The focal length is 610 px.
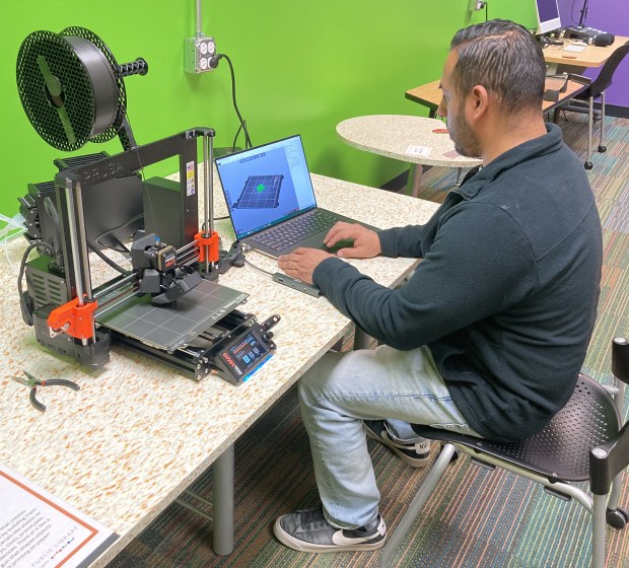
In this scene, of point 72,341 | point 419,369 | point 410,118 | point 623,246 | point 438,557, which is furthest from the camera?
point 623,246

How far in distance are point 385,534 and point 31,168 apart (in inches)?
53.6

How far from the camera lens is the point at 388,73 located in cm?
330

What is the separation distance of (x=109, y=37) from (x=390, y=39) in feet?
6.29

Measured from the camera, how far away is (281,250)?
158cm

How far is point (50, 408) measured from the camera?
1007 mm

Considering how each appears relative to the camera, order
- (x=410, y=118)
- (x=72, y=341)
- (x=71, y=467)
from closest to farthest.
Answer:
(x=71, y=467) → (x=72, y=341) → (x=410, y=118)

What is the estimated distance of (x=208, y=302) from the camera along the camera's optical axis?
3.86ft

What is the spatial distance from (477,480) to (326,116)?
1729 millimetres

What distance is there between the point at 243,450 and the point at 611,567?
3.62 feet

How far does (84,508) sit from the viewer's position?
83cm

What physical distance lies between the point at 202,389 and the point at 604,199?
3.83 m

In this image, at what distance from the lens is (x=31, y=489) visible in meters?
0.86

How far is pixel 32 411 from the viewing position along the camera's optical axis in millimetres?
998

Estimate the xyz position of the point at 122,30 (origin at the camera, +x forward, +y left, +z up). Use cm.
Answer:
(168, 53, 70)

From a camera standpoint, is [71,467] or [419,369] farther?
[419,369]

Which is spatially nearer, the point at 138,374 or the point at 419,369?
the point at 138,374

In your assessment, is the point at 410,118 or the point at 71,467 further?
the point at 410,118

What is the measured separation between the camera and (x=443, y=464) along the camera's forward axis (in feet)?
4.64

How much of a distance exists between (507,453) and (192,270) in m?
0.78

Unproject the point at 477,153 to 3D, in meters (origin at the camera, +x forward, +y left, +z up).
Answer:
(1.30, -0.35, 0.28)

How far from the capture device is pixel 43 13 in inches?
58.4

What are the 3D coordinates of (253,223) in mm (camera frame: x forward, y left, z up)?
(1631, 165, 162)
